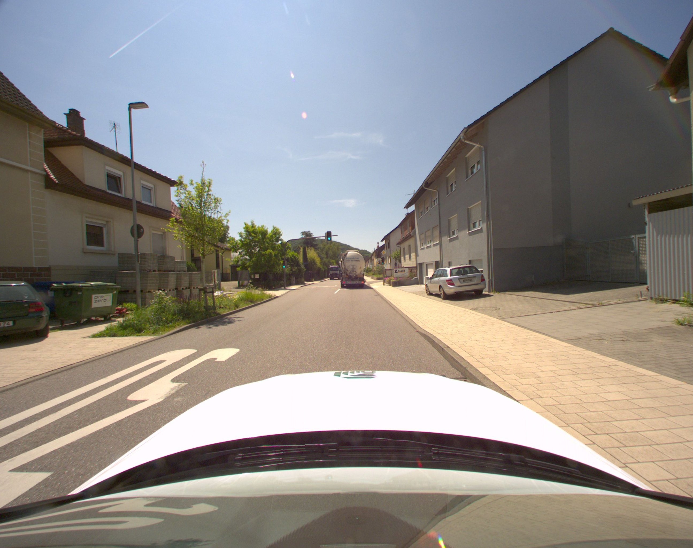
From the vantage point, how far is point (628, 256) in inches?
340

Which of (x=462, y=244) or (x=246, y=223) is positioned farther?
(x=246, y=223)

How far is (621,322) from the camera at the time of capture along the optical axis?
16.7 feet

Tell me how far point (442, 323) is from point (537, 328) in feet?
7.00

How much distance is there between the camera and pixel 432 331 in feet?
20.1

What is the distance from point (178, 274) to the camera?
13.1 meters

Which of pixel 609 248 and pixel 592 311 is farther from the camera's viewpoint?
pixel 609 248

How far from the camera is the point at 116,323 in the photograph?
8.38m

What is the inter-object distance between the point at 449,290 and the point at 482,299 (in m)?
1.35

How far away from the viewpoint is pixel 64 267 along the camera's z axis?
34.8 feet

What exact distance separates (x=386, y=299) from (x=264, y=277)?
18.4m

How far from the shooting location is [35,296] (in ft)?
20.7

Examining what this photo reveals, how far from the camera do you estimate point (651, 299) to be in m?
6.40

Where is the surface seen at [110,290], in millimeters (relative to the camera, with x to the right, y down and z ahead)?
(-8220, 597, 8841)

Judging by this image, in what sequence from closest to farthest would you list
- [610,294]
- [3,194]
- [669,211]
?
[669,211] < [610,294] < [3,194]

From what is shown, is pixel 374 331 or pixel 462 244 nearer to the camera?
pixel 374 331

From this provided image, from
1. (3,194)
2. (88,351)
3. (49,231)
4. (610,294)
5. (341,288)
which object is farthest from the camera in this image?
(341,288)

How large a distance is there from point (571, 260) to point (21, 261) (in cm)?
2130

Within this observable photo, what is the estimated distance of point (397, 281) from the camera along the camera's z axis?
85.3 ft

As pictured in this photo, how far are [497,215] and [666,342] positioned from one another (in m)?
8.27

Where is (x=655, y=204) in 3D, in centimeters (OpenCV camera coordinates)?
(760, -167, 648)

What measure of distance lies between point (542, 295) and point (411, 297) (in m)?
6.33

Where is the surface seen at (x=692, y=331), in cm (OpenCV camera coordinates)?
(577, 99, 438)
